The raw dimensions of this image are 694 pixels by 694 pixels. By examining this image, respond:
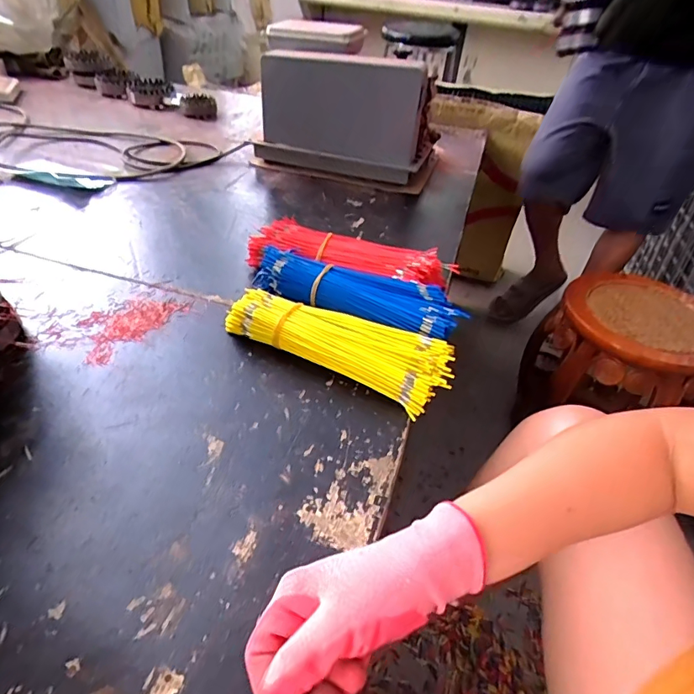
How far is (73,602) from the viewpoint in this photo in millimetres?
328

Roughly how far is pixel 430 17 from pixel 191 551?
2792 millimetres

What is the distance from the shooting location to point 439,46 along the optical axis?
1923mm

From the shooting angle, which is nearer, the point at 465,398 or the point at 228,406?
the point at 228,406

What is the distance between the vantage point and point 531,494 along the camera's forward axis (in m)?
0.308

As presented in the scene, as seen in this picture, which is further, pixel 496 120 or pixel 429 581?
pixel 496 120

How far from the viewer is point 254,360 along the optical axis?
1.707ft

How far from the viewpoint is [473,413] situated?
1238 millimetres

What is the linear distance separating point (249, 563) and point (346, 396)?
189mm

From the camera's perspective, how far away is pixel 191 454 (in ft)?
1.400

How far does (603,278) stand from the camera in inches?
40.31

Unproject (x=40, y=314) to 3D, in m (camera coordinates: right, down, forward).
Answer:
(-0.358, -0.038, 0.550)

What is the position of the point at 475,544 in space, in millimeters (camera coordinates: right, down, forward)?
(76, 117, 280)

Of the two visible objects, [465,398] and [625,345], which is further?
[465,398]

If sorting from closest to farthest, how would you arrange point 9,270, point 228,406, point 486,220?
point 228,406
point 9,270
point 486,220

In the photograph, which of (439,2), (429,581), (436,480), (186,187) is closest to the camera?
(429,581)

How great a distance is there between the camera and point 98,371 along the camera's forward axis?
1.613 ft

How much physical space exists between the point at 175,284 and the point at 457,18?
2.389m

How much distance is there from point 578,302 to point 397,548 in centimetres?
84.3

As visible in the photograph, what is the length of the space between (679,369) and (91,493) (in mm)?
929

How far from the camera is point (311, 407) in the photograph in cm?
47.1

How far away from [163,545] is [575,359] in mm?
839

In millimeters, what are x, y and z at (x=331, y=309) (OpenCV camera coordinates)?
(-18, -43, 547)
